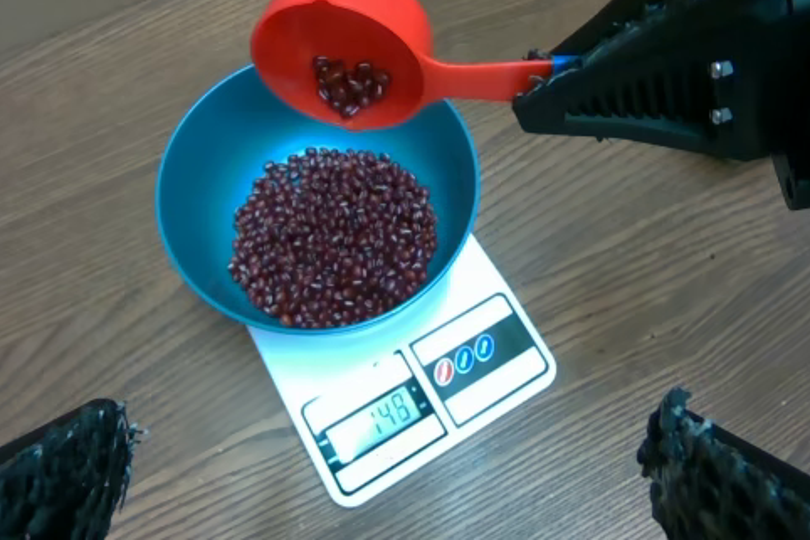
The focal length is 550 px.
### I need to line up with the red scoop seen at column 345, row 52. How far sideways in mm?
left by 17 mm

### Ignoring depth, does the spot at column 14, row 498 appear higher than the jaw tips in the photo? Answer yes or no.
no

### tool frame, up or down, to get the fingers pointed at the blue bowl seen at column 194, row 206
down

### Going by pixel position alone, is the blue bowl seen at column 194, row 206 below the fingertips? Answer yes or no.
no

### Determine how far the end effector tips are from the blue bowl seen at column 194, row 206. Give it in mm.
244 mm

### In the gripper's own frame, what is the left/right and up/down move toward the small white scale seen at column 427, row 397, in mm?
right by 19 mm, down by 152 mm

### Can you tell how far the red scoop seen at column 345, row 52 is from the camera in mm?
189 mm

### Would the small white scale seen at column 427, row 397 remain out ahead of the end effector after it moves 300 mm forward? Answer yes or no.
no

